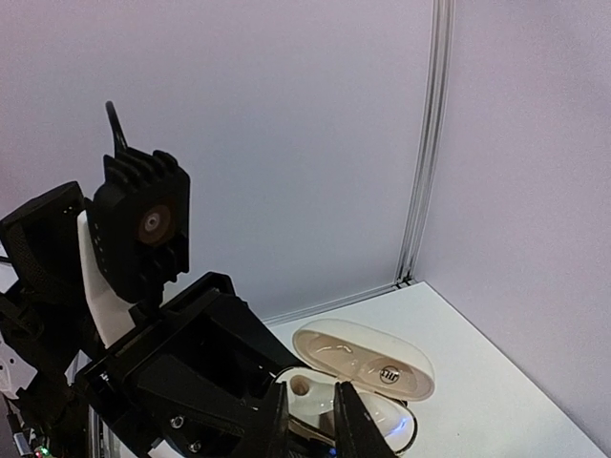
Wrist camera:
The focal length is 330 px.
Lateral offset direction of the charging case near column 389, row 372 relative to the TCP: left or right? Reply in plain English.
To bring the tool in line with the charging case near column 389, row 372, nudge it right.
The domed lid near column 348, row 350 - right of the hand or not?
Yes
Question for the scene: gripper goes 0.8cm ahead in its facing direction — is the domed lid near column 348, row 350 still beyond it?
Yes
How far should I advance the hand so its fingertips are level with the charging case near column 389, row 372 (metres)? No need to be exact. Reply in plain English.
Along where the gripper points, the separation between its tips and the charging case near column 389, row 372 is 0.01m.
